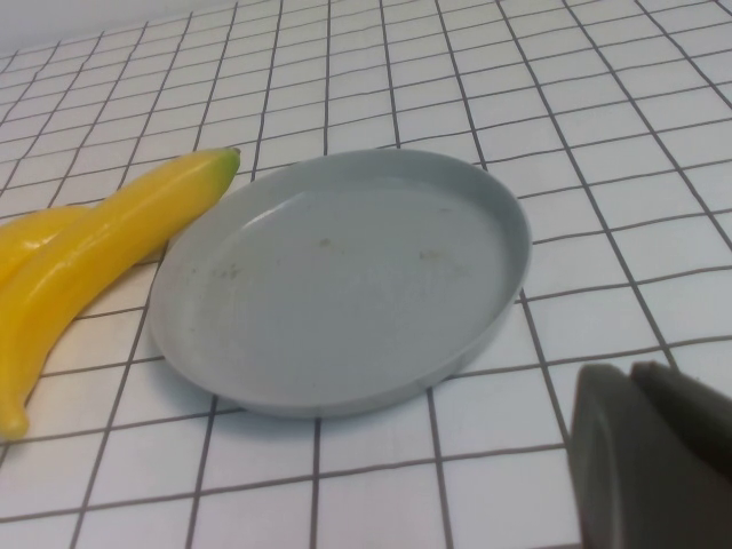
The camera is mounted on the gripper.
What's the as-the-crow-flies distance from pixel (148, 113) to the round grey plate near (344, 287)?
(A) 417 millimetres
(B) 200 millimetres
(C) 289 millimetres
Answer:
C
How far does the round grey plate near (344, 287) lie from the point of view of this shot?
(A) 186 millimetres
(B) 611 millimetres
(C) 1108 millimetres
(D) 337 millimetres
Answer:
D
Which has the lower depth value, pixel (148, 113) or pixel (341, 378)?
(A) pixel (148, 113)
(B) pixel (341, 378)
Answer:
B
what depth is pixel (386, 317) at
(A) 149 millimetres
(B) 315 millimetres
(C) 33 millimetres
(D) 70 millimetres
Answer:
B
